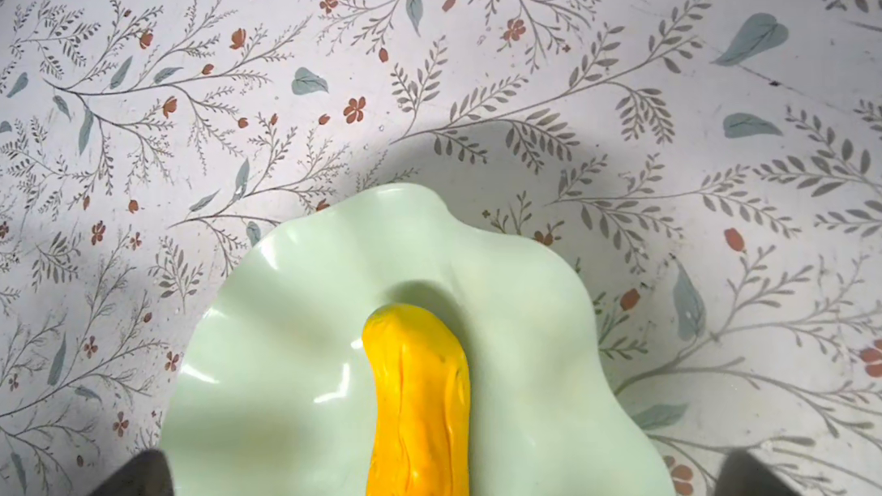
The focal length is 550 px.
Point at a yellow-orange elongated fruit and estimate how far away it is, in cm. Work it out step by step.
Position in the image: (417, 485)
Endpoints: (370, 465), (466, 465)
Apparent size = 466 − 370 = 96 px
Real size ≈ 4.1 cm
Distance = focal length × real size ÷ apparent size = 550 × 4.1 ÷ 96 = 23.5 cm
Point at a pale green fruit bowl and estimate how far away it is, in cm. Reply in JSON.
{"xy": [271, 421], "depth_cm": 27.6}
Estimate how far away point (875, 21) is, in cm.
23.2
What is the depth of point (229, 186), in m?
0.370
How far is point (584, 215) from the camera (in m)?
0.264
